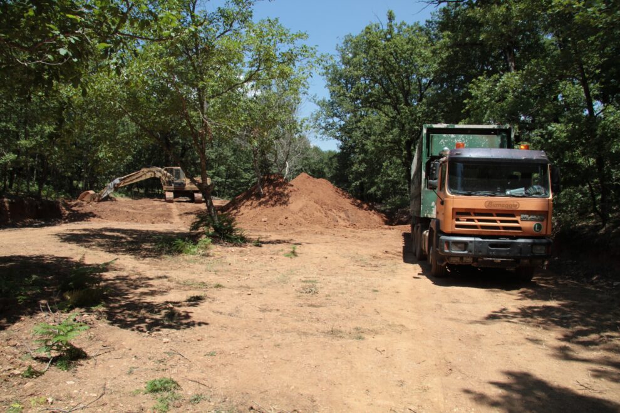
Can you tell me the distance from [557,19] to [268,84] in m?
8.88

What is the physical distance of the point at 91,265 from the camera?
30.8ft

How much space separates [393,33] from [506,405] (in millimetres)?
22866

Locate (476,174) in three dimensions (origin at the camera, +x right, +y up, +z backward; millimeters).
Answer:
(3464, 669, -8969)

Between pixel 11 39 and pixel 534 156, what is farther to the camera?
pixel 534 156

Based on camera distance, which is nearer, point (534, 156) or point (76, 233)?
point (534, 156)

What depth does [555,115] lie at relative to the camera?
12.8 m

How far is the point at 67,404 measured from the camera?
3.59 metres

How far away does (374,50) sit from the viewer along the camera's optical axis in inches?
933

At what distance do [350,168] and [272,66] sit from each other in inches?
1121

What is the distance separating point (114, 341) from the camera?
199 inches

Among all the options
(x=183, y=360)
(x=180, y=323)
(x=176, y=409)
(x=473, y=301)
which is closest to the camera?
(x=176, y=409)

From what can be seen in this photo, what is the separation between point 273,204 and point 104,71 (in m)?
16.7

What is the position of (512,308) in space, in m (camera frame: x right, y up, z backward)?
(3.58, -1.80, -7.63)

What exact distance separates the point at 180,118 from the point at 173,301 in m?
8.47

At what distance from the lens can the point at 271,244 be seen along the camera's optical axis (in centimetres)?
1565

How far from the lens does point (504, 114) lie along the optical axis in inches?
511

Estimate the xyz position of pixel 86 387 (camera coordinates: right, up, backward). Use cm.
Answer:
(-202, -163, -391)

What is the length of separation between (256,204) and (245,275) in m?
14.4

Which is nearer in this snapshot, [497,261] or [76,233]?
[497,261]

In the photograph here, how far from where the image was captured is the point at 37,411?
3.41 metres

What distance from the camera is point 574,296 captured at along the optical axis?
836 cm

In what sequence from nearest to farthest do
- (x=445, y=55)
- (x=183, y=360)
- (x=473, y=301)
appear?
(x=183, y=360) → (x=473, y=301) → (x=445, y=55)
